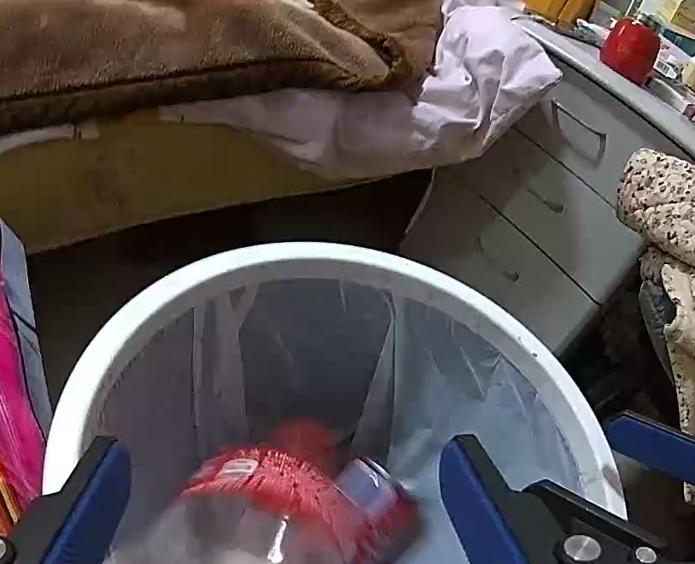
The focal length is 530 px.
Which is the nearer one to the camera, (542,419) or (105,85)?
(542,419)

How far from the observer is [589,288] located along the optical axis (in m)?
0.75

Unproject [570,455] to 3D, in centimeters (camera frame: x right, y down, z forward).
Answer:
(11.1, 8.3, 23.2)

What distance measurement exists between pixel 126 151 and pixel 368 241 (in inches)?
25.37

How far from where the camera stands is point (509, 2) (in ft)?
2.88

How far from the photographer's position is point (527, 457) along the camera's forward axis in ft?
0.83

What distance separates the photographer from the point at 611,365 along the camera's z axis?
599mm

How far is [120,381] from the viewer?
188mm

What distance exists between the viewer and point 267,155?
2.165ft

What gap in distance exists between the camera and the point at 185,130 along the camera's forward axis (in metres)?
0.58

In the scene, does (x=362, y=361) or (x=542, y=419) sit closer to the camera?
(x=542, y=419)

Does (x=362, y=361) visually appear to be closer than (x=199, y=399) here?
No

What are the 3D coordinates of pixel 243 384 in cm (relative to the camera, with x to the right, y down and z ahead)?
(-5.7, 5.6, 28.2)

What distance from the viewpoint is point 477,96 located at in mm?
676

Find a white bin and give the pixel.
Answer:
(124, 329)

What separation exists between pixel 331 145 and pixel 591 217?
0.40 metres

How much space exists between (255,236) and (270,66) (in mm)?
477

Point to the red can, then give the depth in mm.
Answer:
[380, 517], 268 mm
